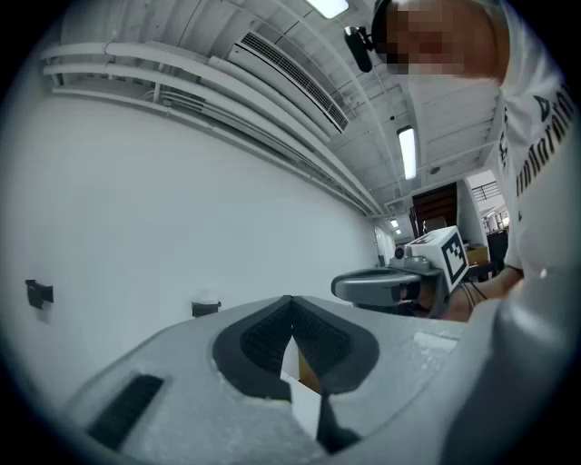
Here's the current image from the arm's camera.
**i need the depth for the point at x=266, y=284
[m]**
1.093

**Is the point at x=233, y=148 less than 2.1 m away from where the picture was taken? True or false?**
True.

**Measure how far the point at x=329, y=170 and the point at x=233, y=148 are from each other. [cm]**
117.8

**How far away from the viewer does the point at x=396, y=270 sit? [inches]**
6.7

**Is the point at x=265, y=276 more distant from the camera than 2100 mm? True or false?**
False.

